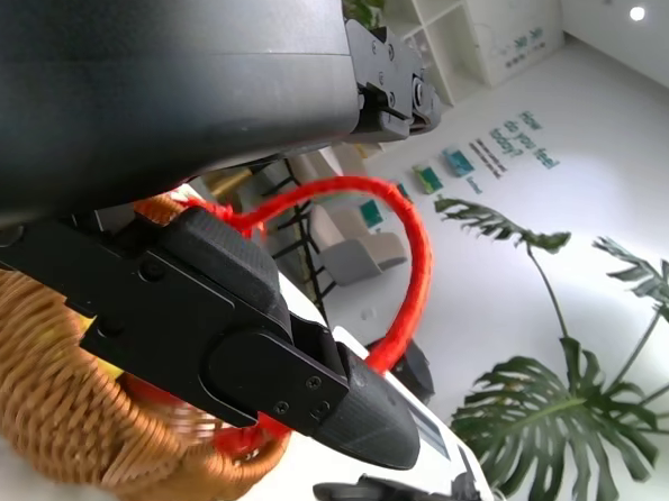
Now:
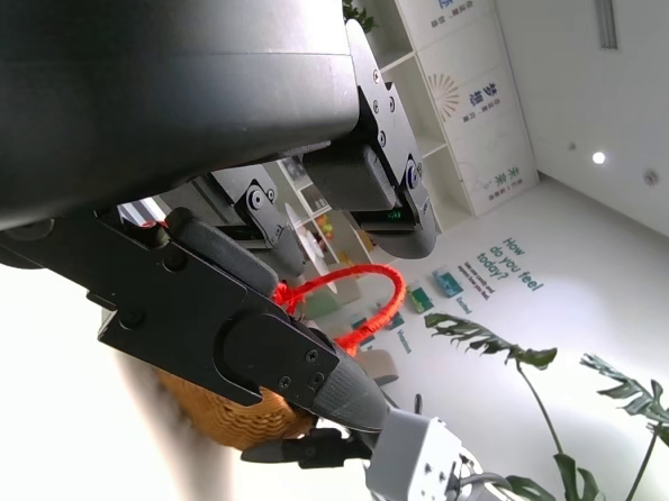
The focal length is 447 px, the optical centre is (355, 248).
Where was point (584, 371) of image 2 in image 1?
[595, 253]
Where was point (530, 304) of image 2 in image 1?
[544, 184]
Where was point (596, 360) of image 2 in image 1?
[610, 243]
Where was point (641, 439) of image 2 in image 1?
[643, 314]
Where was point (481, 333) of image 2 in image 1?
[493, 218]
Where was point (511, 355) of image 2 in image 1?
[522, 239]
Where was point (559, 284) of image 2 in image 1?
[576, 162]
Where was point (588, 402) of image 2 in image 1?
[595, 280]
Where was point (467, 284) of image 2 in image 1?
[478, 163]
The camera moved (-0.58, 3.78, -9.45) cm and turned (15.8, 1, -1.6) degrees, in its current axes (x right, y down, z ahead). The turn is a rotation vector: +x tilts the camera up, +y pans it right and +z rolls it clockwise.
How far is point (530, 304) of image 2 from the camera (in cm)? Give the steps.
In image 1: (544, 184)
Lens distortion: small
Corrected for the turn = (544, 184) rotated by (-15.8, -1, 1.6) degrees = (535, 313)
Disparity in y = 313 - 304 = 9 px, too small to triangulate
Depth ≈ 318.4 cm
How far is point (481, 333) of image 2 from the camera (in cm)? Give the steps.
In image 1: (493, 218)
Lens distortion: small
Corrected for the turn = (493, 218) rotated by (-15.8, -1, 1.6) degrees = (486, 346)
Disparity in y = 346 - 333 = 13 px
Pixels from centre = 346 - 248 = 98 px
Depth = (focal length · move down - pixels from centre · move ahead) / disparity = (447 · 3.78 - 98 · (-9.45)) / 13 = (1689.66 - (-926.1)) / 13 = 2615.76 / 13 = 201.2 cm
